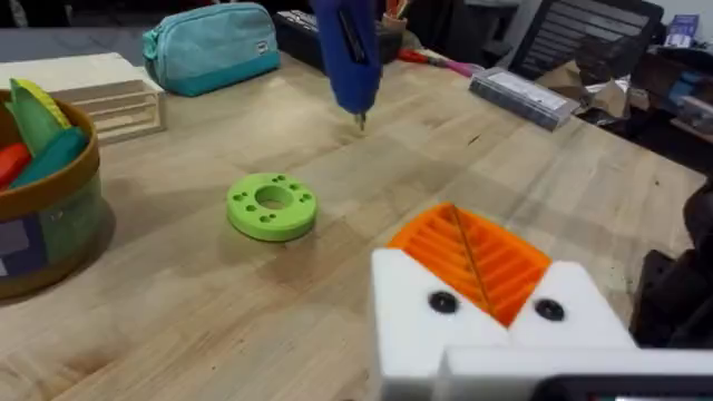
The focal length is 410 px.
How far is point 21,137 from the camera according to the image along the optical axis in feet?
1.068

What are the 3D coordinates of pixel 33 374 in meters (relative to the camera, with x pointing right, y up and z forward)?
(-0.198, -0.106, 0.251)

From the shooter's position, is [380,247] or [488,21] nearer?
[380,247]

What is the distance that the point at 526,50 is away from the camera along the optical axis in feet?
5.487

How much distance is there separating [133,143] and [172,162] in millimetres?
53

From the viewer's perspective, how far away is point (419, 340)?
10.2 cm

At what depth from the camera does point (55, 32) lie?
1226mm

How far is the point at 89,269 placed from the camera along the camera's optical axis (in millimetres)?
317

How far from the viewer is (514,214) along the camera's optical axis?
51.6cm

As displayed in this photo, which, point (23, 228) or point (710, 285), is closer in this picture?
point (23, 228)

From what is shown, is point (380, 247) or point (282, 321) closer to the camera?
point (282, 321)

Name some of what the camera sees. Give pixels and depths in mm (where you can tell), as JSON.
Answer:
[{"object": "blue screwdriver", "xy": [350, 50]}, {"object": "teal pouch", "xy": [212, 47], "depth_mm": 567}, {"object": "flat bright-green ring disc", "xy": [271, 205]}, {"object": "bucket", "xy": [46, 217], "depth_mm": 258}]

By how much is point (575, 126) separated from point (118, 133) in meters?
0.797

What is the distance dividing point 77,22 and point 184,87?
105.6cm

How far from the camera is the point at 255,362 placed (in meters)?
0.289

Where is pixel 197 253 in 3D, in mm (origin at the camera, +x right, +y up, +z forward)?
(-135, -42, 353)

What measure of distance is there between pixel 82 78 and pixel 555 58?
5.625ft

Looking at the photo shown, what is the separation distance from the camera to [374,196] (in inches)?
18.81
